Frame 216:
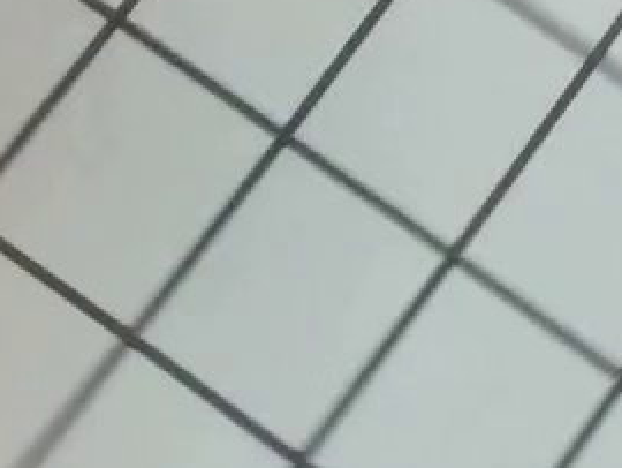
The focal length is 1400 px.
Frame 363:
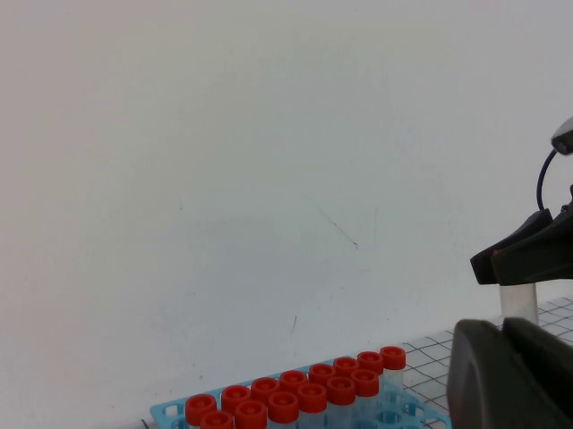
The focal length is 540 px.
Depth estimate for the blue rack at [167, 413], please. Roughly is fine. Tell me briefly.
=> It's roughly 25 inches from the lens.
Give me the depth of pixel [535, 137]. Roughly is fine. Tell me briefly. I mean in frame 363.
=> Pixel [535, 137] sits about 38 inches away.
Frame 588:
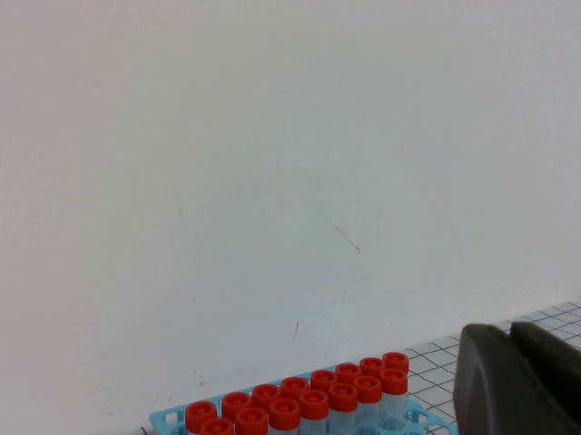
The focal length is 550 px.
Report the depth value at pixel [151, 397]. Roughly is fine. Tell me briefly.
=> Estimated at 27 inches.
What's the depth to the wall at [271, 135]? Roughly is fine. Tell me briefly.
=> It's about 28 inches away.
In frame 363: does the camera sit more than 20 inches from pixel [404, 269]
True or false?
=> true
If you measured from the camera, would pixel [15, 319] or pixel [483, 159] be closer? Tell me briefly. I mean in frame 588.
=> That's pixel [15, 319].
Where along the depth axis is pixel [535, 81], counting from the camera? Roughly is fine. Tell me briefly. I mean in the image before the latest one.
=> It's roughly 37 inches from the lens.
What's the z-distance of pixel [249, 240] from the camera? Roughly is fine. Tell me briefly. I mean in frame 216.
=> Estimated at 10 inches.
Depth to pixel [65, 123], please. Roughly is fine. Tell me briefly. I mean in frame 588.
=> Estimated at 23 inches.
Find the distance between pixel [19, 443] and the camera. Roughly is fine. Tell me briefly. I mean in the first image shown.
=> About 10 inches from the camera.
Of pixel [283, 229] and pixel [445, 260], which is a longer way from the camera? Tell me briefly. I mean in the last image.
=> Looks like pixel [445, 260].
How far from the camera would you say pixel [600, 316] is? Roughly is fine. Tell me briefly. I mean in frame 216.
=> It's roughly 10 inches from the lens.
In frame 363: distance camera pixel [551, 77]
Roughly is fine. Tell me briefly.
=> Roughly 37 inches.
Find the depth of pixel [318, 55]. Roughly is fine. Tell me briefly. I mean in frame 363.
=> Around 28 inches.
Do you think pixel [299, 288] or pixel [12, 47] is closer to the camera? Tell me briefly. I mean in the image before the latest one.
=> Pixel [12, 47] is the nearer one.
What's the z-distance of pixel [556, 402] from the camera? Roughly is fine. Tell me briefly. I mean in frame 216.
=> Around 10 inches.
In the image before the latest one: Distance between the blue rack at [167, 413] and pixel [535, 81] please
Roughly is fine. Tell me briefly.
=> ~31 inches
